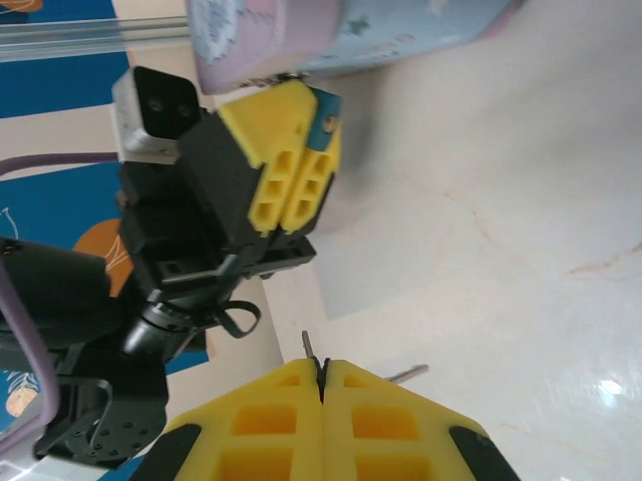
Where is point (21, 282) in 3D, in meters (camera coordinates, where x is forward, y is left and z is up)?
(0.194, 0.147, -0.021)

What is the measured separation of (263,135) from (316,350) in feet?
1.184

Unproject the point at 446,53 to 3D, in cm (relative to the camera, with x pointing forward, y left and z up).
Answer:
(15.4, -5.1, 7.3)

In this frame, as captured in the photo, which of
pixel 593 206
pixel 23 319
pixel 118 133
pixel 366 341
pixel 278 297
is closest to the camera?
pixel 593 206

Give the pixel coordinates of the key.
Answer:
[309,348]

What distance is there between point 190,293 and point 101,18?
2.460 feet

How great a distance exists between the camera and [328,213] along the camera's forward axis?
0.319 m

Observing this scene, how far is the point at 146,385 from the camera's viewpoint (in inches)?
10.00

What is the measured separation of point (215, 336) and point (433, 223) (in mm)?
662

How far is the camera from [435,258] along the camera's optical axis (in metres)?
0.195

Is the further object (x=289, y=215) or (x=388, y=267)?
(x=388, y=267)

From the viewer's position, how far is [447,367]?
21.0 cm

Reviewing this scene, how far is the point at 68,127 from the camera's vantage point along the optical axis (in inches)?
27.87

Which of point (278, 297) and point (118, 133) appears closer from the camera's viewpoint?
point (118, 133)

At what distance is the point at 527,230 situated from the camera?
0.457 feet

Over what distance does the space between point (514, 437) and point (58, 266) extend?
241 mm

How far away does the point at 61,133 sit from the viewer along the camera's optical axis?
0.704 m

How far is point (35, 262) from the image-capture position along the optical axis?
0.203 meters
